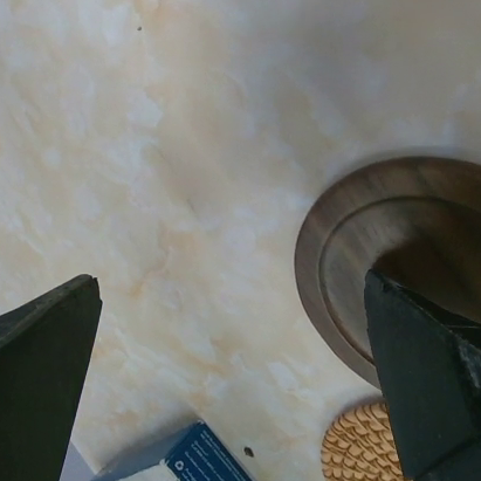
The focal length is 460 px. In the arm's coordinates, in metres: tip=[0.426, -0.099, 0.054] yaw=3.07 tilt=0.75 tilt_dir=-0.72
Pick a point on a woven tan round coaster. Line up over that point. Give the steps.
Woven tan round coaster: at (363, 473)
Where the gripper would land: (284, 244)
Error right in the image ≈ 0.042 m
Error up in the image ≈ -0.097 m
Image right, in the arm's axes = (cos(yaw), sin(yaw)) = (cos(3.07), sin(3.07)) = (-0.997, 0.072)
Image up, in the arm's axes = (-sin(yaw), cos(yaw)) = (-0.072, -0.997)
Move = error right × image right + error up × image up = 0.042 × (-0.997, 0.072) + (-0.097) × (-0.072, -0.997) = (-0.035, 0.100) m
Target = tip + move = (0.426, -0.099) + (-0.035, 0.100) = (0.391, 0.001) m
Length of the move = √((-0.035)² + 0.100²) = 0.106 m
Already lined up (within 0.02 m)? 0.106 ≥ 0.02, so no
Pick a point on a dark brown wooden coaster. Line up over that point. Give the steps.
Dark brown wooden coaster: at (453, 229)
Where the gripper would land: (284, 244)
Error right in the image ≈ 0.056 m
Error up in the image ≈ 0.024 m
Image right, in the arm's axes = (cos(yaw), sin(yaw)) = (cos(3.07), sin(3.07)) = (-0.997, 0.072)
Image up, in the arm's axes = (-sin(yaw), cos(yaw)) = (-0.072, -0.997)
Move = error right × image right + error up × image up = 0.056 × (-0.997, 0.072) + 0.024 × (-0.072, -0.997) = (-0.058, -0.020) m
Target = tip + move = (0.426, -0.099) + (-0.058, -0.020) = (0.368, -0.119) m
Length of the move = √((-0.058)² + (-0.020)²) = 0.061 m
Already lined up (within 0.02 m)? 0.061 ≥ 0.02, so no
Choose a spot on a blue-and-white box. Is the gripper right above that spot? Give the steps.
Blue-and-white box: at (189, 469)
Where the gripper would land: (284, 244)
Error right in the image ≈ -0.041 m
Error up in the image ≈ -0.139 m
Image right, in the arm's axes = (cos(yaw), sin(yaw)) = (cos(3.07), sin(3.07)) = (-0.997, 0.072)
Image up, in the arm's axes = (-sin(yaw), cos(yaw)) = (-0.072, -0.997)
Move = error right × image right + error up × image up = -0.041 × (-0.997, 0.072) + (-0.139) × (-0.072, -0.997) = (0.051, 0.136) m
Target = tip + move = (0.426, -0.099) + (0.051, 0.136) = (0.477, 0.037) m
Length of the move = √(0.051² + 0.136²) = 0.145 m
Lined up (within 0.02 m)? 0.145 ≥ 0.02, so no
